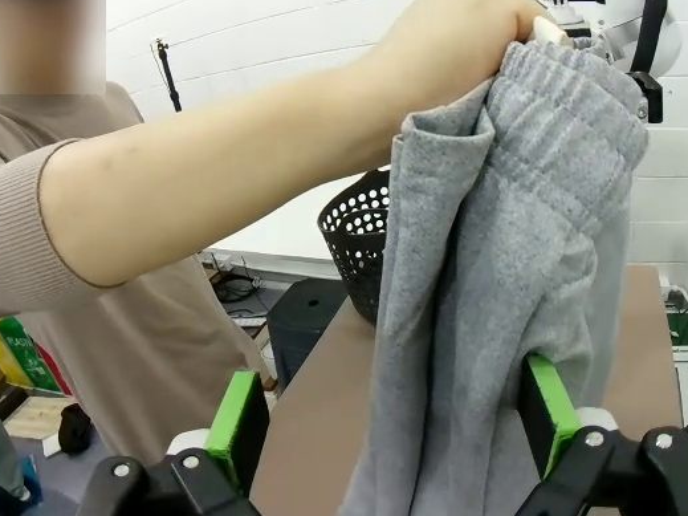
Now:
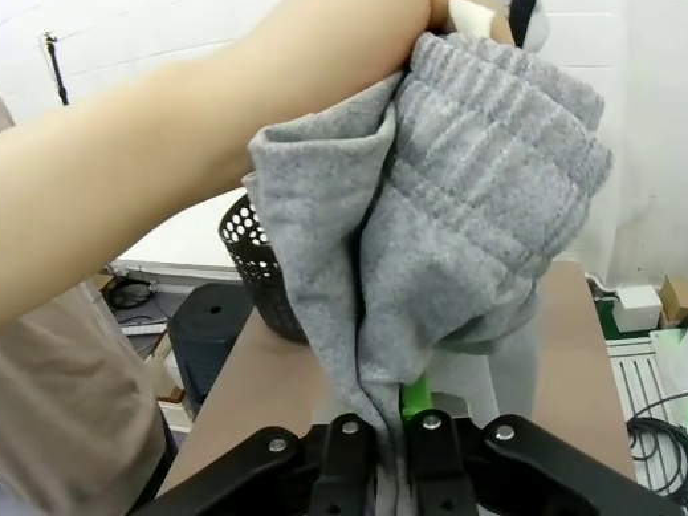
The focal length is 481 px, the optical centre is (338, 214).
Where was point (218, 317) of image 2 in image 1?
[314, 310]
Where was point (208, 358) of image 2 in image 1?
[302, 347]
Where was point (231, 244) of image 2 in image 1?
[328, 234]
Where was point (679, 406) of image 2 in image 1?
out of view
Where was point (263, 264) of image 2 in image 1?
[357, 254]
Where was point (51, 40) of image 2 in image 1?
[162, 46]
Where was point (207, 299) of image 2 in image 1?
[305, 292]
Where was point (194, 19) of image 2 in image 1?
[299, 28]
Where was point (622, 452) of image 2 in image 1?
hidden
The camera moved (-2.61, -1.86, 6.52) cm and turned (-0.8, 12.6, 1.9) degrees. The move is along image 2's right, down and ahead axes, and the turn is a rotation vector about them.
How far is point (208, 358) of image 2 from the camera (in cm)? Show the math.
In image 1: (302, 347)
Lens distortion: too large to triangulate
Estimated depth ~ 123.1 cm
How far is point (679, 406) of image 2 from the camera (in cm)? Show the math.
In image 1: out of view, so can't triangulate
Estimated depth ~ 61.7 cm
